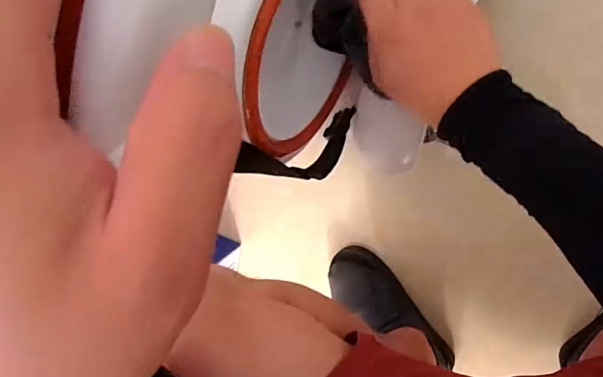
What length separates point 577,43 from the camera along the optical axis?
0.469m

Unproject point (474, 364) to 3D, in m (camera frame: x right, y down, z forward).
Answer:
(0.268, 0.272, 0.625)

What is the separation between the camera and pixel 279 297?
0.377 metres

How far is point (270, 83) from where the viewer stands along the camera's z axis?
438 mm

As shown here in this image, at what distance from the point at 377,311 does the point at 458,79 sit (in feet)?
1.342

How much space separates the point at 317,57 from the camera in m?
0.425

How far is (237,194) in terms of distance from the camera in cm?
75.3

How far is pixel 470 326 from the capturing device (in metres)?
0.615

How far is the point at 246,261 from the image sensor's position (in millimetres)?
767

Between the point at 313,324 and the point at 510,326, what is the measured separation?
385mm

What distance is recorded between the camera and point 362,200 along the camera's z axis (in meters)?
0.648

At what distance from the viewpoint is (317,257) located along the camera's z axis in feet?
2.305

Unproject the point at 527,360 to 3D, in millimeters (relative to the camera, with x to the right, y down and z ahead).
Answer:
(343, 256, 583)

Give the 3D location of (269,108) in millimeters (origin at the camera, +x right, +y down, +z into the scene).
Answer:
(-33, -80, 444)
